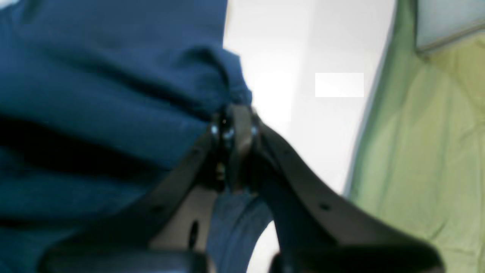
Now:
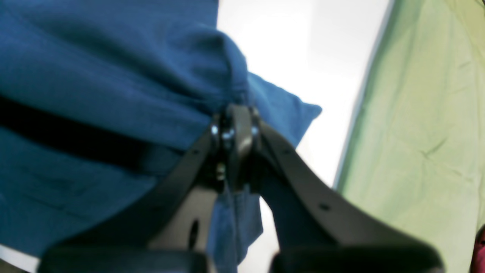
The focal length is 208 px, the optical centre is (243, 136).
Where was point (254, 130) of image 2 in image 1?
on the gripper
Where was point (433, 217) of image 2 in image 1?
out of view
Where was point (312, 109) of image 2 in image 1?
hidden
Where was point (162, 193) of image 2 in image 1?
on the gripper
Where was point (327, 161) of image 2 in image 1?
hidden
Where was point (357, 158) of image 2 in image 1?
hidden
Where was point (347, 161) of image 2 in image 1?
hidden
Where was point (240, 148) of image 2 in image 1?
moved
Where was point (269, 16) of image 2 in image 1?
hidden
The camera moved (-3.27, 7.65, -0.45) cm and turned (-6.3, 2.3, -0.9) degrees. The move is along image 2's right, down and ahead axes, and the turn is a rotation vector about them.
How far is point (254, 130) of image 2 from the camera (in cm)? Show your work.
Match in image 1: it moves with the camera, so can't triangulate
Depth: about 9.6 cm
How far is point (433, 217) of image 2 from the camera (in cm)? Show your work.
Match in image 1: out of view, so can't triangulate
Depth: about 29.9 cm
